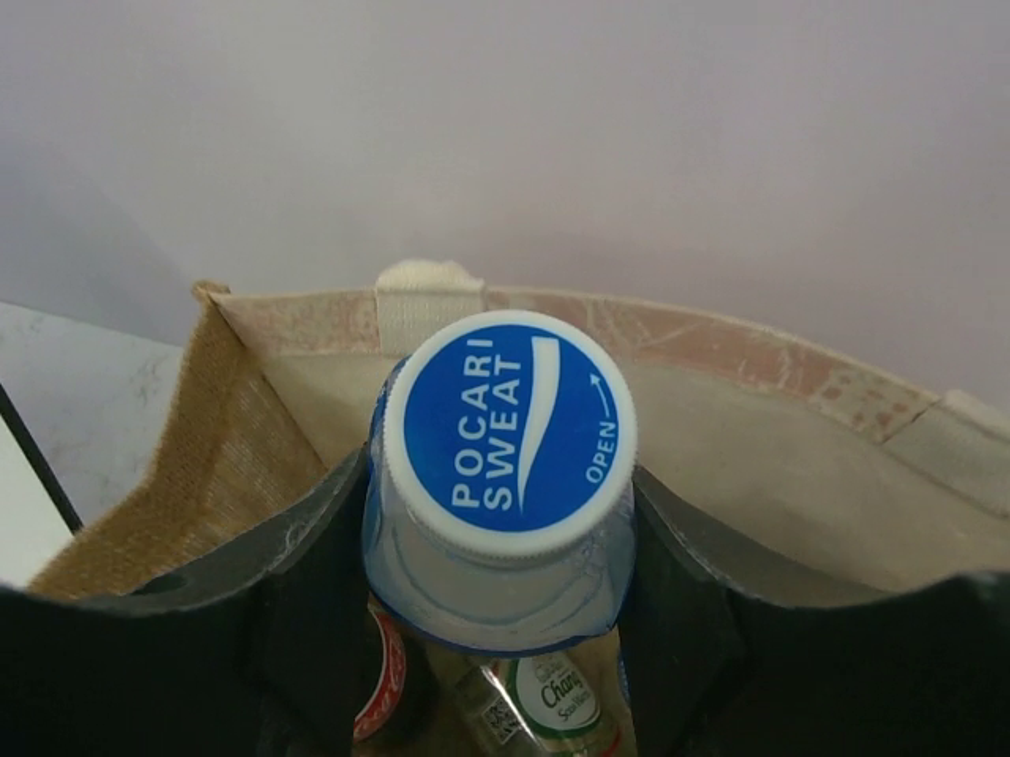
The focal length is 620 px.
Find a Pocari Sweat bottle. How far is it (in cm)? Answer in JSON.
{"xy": [505, 434], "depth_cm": 9.2}
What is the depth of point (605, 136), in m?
0.232
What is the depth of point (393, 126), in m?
0.260
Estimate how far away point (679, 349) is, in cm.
21.0
